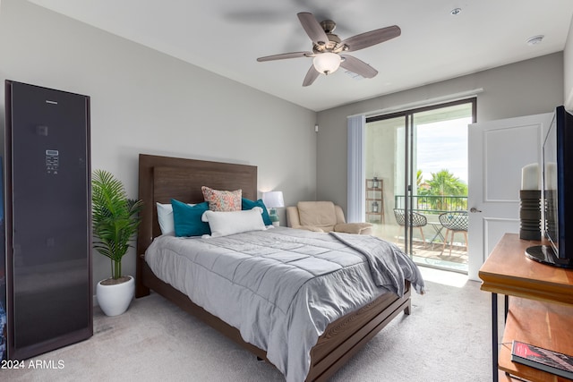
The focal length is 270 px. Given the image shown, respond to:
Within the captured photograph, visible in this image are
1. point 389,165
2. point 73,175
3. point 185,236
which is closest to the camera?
point 73,175

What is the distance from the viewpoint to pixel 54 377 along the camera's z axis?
1640 mm

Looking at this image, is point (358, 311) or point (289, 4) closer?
point (358, 311)

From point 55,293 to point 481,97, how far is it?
4.78 metres

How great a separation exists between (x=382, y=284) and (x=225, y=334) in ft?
3.71

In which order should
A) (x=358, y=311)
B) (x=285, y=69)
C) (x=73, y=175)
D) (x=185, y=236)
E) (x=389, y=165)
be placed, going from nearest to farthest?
1. (x=358, y=311)
2. (x=73, y=175)
3. (x=185, y=236)
4. (x=285, y=69)
5. (x=389, y=165)

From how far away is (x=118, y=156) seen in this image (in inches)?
109

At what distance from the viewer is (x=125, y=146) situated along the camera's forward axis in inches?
111

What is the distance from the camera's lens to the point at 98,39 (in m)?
2.64

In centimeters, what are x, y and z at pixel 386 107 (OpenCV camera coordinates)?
(158, -132, 432)

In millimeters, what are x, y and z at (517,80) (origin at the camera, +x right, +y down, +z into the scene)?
(2719, -1299, 3215)

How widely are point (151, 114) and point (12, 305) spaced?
2.04m

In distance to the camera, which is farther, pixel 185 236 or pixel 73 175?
pixel 185 236

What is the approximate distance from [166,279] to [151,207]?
0.88 meters

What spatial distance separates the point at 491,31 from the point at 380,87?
4.99 feet

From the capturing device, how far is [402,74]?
3.56 meters

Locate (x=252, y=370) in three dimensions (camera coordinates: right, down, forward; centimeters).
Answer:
(-21, 111, 169)

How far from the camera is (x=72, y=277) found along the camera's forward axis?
6.59ft

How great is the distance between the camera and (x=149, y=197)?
2.91m

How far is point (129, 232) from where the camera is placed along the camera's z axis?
2.54 metres

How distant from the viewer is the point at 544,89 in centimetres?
305

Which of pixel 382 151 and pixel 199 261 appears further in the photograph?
pixel 382 151

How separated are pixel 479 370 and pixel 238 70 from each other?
367 cm
